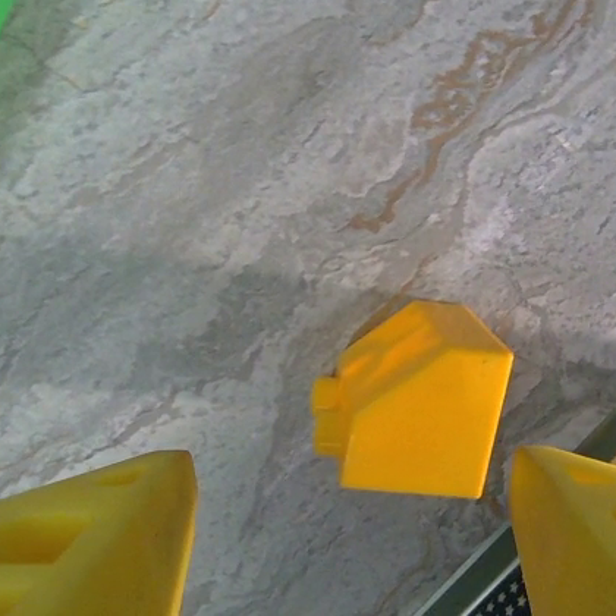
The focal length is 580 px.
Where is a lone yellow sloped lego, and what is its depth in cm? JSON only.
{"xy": [415, 402], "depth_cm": 10.7}
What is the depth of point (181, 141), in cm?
12.4
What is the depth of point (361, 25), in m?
0.122
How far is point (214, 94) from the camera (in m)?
0.122
